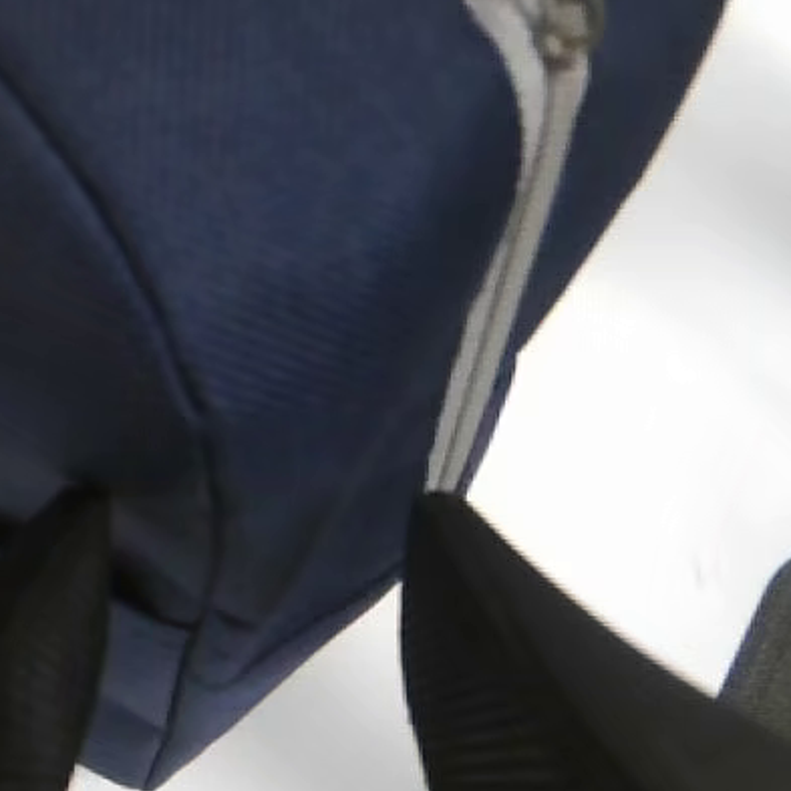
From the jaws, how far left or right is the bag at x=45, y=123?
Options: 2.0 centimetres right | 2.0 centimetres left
2.0 centimetres left

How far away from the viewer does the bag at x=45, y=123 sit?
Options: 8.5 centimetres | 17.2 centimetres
8.5 centimetres

